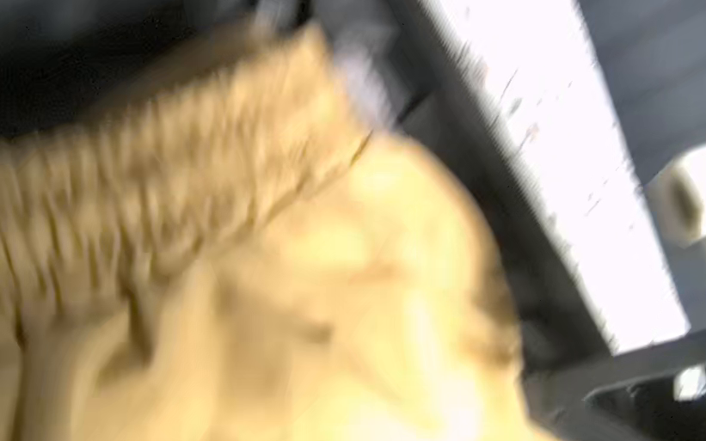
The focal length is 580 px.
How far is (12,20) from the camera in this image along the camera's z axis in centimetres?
17.2

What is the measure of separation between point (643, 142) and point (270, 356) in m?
0.644

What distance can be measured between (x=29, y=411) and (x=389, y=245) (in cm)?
11.6

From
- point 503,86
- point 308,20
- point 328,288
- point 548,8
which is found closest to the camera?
point 328,288

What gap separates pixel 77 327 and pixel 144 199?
34 mm

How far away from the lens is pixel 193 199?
162 mm

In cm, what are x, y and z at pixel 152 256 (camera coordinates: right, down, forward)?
(-5.4, 0.9, 15.6)

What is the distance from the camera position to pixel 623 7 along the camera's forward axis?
2.229 feet

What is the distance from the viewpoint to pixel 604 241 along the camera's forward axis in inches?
21.46

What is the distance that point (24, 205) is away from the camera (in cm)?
14.3

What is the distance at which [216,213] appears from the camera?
6.50 inches

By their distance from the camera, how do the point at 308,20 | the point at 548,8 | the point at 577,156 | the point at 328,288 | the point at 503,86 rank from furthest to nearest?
the point at 548,8 → the point at 577,156 → the point at 503,86 → the point at 308,20 → the point at 328,288

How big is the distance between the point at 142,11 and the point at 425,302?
14.7cm

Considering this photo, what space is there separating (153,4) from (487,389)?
186mm

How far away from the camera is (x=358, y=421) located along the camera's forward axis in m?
0.171

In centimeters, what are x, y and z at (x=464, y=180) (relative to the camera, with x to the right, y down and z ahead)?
(5.6, -1.9, 29.4)

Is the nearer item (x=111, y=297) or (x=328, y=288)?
(x=111, y=297)

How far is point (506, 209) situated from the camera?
0.294 metres

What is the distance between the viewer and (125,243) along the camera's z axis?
0.502ft

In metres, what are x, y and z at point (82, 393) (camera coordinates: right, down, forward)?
(-0.065, 0.039, 0.138)

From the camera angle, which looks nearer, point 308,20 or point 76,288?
point 76,288

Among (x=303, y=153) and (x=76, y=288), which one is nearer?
(x=76, y=288)

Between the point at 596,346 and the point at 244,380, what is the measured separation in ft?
0.716
